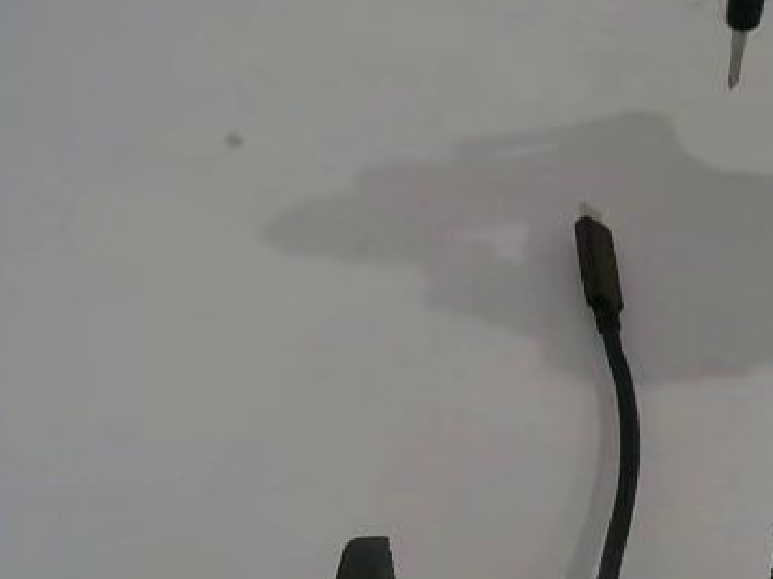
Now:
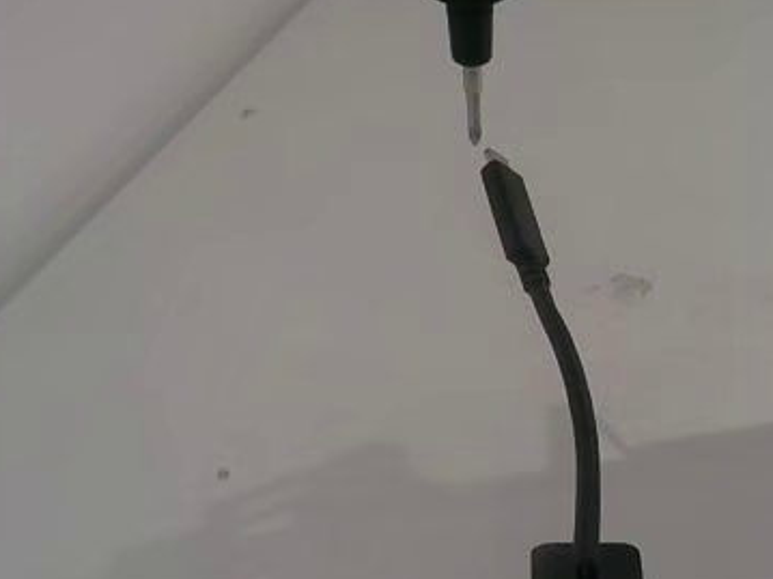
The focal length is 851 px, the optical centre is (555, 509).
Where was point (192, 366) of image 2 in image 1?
[225, 25]
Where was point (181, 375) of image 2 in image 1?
[211, 33]
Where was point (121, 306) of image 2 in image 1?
out of view
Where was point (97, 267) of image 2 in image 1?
out of view
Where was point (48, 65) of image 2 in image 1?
out of view
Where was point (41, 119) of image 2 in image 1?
out of view
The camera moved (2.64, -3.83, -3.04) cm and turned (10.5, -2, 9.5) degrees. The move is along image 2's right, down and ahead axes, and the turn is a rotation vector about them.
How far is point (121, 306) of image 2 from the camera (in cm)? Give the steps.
Match in image 1: out of view, so can't triangulate
Estimated depth ≈ 43.0 cm
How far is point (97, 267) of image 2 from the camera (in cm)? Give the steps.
Match in image 1: out of view, so can't triangulate
Estimated depth ≈ 45.3 cm
